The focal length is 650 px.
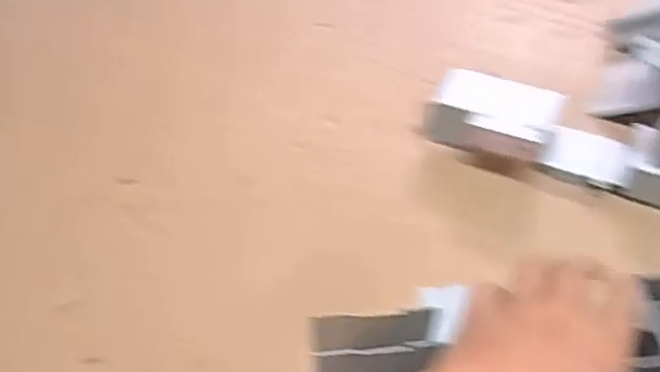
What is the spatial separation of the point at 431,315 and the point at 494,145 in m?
0.259

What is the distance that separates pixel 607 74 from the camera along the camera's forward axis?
2.462ft

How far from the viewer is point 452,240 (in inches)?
22.86

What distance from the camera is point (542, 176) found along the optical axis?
598 mm

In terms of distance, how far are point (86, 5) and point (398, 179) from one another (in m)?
0.626

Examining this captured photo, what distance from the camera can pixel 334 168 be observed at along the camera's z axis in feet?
2.058

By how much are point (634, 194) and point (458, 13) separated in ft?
1.151

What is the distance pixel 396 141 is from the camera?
644 millimetres

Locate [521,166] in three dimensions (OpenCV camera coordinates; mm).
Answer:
(180, -19, 610)

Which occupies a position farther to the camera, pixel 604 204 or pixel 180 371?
pixel 604 204

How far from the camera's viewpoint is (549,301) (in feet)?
1.109

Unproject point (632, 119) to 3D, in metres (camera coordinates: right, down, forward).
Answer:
(0.291, -0.064, 0.625)

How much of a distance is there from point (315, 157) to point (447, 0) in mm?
334

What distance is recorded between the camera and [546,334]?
307mm

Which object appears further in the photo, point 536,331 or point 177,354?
point 177,354

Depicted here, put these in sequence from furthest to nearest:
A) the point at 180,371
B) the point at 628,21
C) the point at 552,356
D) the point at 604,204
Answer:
the point at 628,21, the point at 604,204, the point at 180,371, the point at 552,356

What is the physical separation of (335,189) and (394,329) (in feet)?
0.753

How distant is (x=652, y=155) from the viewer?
573 millimetres

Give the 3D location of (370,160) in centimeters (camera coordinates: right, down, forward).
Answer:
(3.9, -2.5, 63.4)

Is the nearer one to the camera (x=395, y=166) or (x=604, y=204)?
(x=604, y=204)

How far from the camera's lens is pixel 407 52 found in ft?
2.653

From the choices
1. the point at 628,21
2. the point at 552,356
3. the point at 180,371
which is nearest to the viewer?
the point at 552,356

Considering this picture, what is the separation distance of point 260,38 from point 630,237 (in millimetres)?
492
